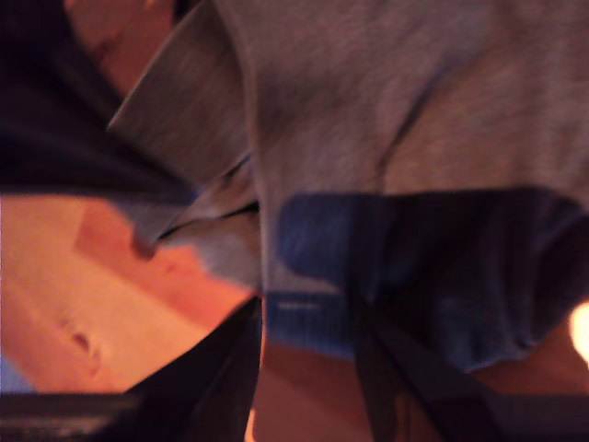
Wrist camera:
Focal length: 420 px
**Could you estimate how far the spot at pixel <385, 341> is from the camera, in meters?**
Somewhere near 0.099 meters.

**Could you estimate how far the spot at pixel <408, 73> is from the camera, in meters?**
Somewhere near 0.143 meters.

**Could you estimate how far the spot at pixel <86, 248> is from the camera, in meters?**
Somewhere near 0.245 meters.

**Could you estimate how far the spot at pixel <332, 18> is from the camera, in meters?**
Somewhere near 0.148 meters.

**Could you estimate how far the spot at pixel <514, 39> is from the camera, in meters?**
Somewhere near 0.132 meters.

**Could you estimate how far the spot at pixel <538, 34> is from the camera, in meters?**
Somewhere near 0.129 meters.

